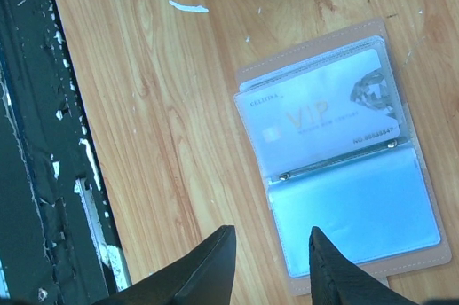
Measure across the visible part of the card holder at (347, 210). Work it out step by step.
Real size ≈ 10.2 cm
Opposite edges: (264, 185), (418, 140)
Size in the image = √((418 - 264)² + (185 - 140)²) = 160 px
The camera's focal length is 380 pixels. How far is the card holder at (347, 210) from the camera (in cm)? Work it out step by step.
Depth = focal length × real size / size in the image = 380 × 10.2 / 160 = 24.2 cm
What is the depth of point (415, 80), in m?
0.238
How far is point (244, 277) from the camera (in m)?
0.270
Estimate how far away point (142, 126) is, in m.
0.291
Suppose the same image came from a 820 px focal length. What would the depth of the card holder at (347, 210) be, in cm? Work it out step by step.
Depth = focal length × real size / size in the image = 820 × 10.2 / 160 = 52.3 cm
